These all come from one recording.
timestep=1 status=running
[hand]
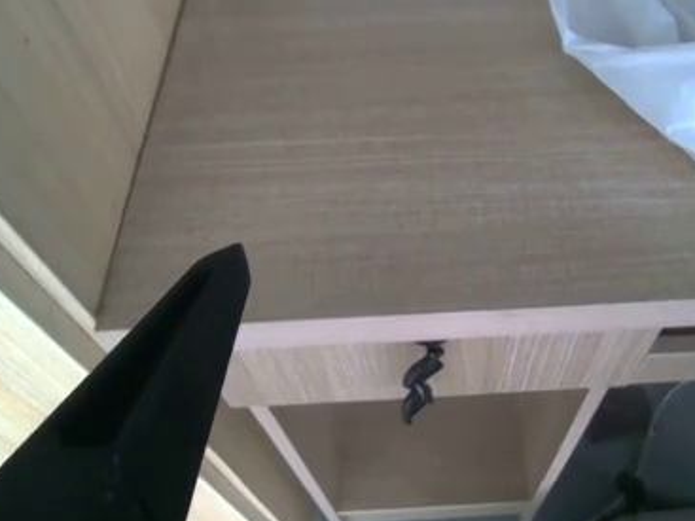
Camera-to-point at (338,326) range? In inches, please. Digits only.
12.6
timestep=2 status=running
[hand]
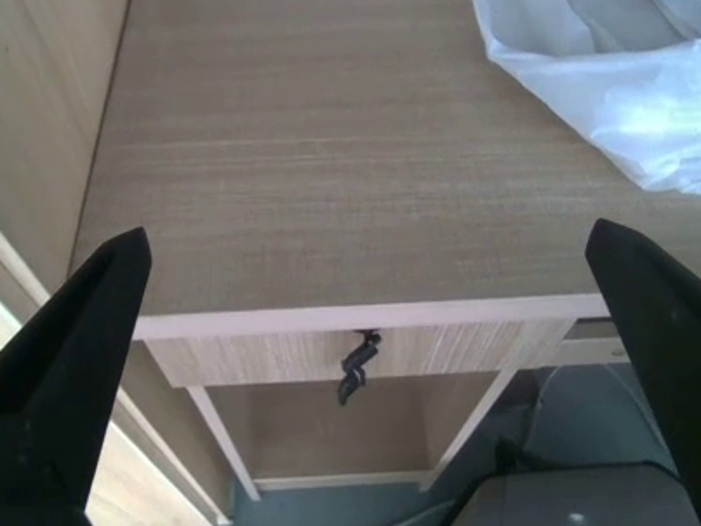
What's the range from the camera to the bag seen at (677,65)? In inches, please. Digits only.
12.7
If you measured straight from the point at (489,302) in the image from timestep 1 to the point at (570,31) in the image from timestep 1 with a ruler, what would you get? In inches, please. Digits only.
7.3
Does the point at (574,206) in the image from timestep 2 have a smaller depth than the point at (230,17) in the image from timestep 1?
yes
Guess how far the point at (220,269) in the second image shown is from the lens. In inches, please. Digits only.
12.6
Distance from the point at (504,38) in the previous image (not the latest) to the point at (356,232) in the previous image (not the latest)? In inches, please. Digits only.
7.7
